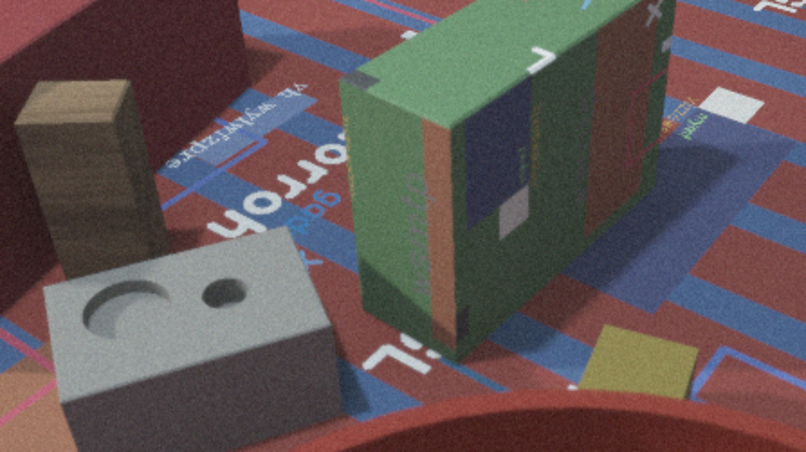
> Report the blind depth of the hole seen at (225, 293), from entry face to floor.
0.4 in
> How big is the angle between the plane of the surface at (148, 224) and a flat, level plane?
89°
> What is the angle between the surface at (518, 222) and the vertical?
0°
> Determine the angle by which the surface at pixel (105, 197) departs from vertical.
0°
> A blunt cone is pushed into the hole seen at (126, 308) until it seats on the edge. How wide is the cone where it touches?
0.9 in
